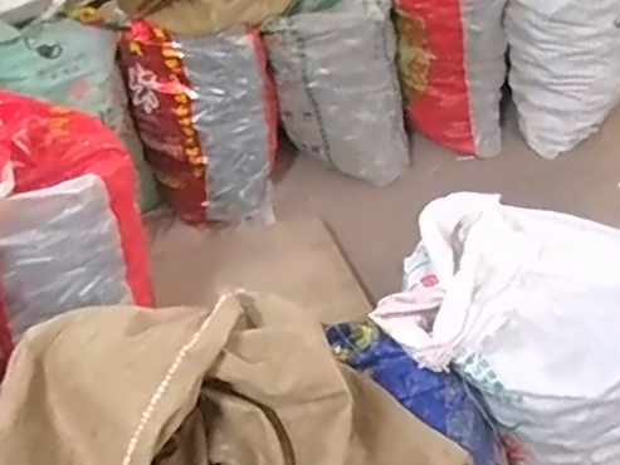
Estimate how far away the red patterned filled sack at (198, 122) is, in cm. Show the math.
Edge pixels: (146, 21), (194, 224)
Physical size ≈ 41.3 cm
Size in the image = √((194 - 146)² + (224 - 21)²) = 209 px
Focal length ≈ 720 px
Depth = focal length · physical size / size in the image = 720 · 41.3 / 209 = 142.3 cm
